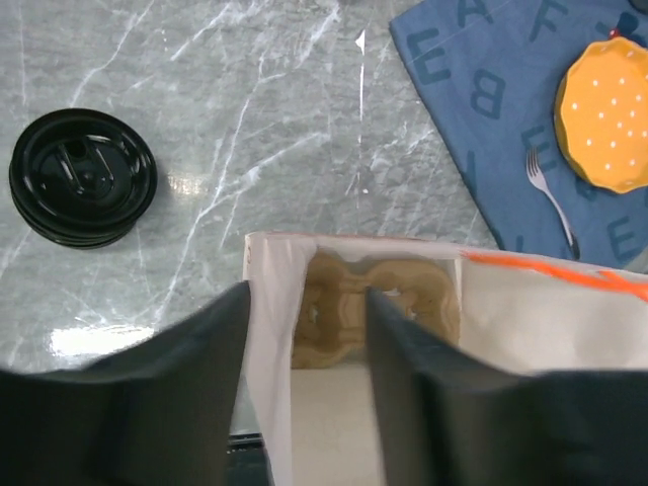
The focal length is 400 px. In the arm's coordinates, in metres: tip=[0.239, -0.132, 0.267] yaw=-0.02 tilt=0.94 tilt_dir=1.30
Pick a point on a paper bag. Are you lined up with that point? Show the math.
Paper bag: at (539, 314)
Going straight down, the gripper lands at: (235, 267)
Offset right in the picture ≈ 0.196 m
Offset up in the picture ≈ -0.028 m
Picture right, in the arm's axes = (cos(yaw), sin(yaw)) = (cos(-0.02), sin(-0.02)) = (1.000, -0.020)
Picture up, in the arm's axes = (-sin(yaw), cos(yaw)) = (0.020, 1.000)
Move = offset right × picture right + offset up × picture up = 0.196 × (1.000, -0.020) + (-0.028) × (0.020, 1.000) = (0.195, -0.032) m
New position = tip + move = (0.239, -0.132) + (0.195, -0.032) = (0.434, -0.164) m
Length of the move = √(0.195² + (-0.032)²) = 0.198 m
Lined up (within 0.02 m)? 0.198 ≥ 0.02, so no
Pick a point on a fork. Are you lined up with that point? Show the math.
Fork: at (534, 172)
Going straight down, the gripper lands at: (235, 267)
Offset right in the picture ≈ 0.358 m
Offset up in the picture ≈ 0.117 m
Picture right, in the arm's axes = (cos(yaw), sin(yaw)) = (cos(-0.02), sin(-0.02)) = (1.000, -0.020)
Picture up, in the arm's axes = (-sin(yaw), cos(yaw)) = (0.020, 1.000)
Move = offset right × picture right + offset up × picture up = 0.358 × (1.000, -0.020) + 0.117 × (0.020, 1.000) = (0.360, 0.110) m
New position = tip + move = (0.239, -0.132) + (0.360, 0.110) = (0.599, -0.022) m
Length of the move = √(0.360² + 0.110²) = 0.376 m
Lined up (within 0.02 m)? 0.376 ≥ 0.02, so no
